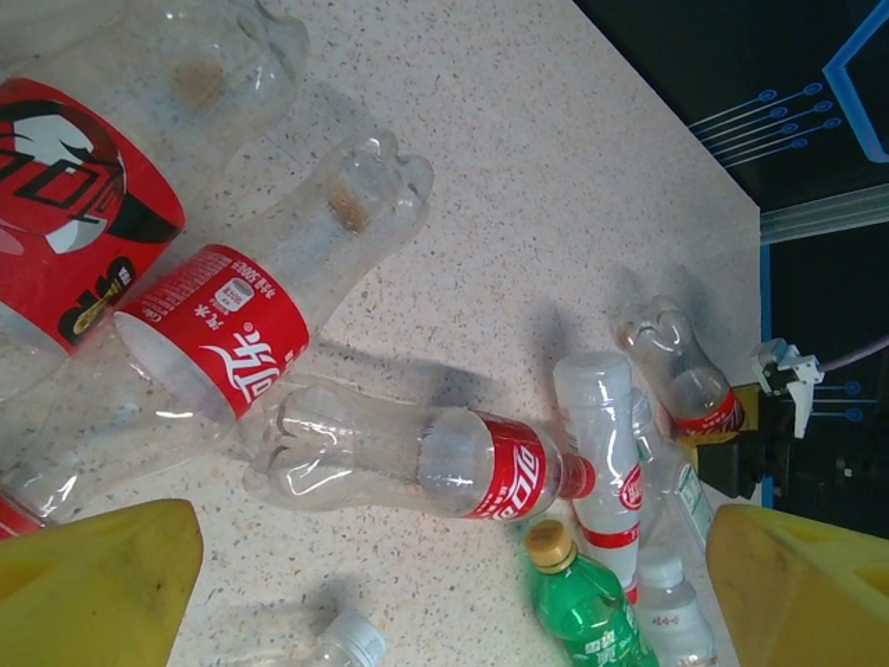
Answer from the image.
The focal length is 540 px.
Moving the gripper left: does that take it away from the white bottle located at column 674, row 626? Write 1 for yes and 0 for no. 1
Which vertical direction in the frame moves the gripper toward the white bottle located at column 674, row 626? down
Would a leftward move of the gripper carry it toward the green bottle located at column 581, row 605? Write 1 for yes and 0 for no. 0
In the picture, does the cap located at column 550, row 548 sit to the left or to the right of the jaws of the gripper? right
